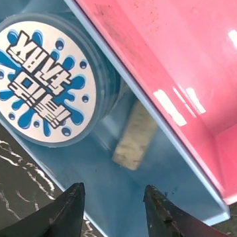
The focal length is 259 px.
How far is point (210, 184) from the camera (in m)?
0.13
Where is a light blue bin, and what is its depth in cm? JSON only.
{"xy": [84, 169], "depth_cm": 17.5}
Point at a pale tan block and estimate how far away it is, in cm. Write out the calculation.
Pixel: (134, 142)
Edges: (124, 130), (150, 142)
Apparent size = √((150 - 124)² + (142 - 130)²) = 29 px
Physical size ≈ 2.0 cm
Depth = focal length · physical size / apparent size = 259 · 2.0 / 29 = 17.9 cm
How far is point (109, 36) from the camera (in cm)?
10.9
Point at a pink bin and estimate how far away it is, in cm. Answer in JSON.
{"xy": [203, 73], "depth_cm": 17.1}
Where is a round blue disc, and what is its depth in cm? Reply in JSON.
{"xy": [41, 86], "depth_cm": 12.3}
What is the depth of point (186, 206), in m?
0.15
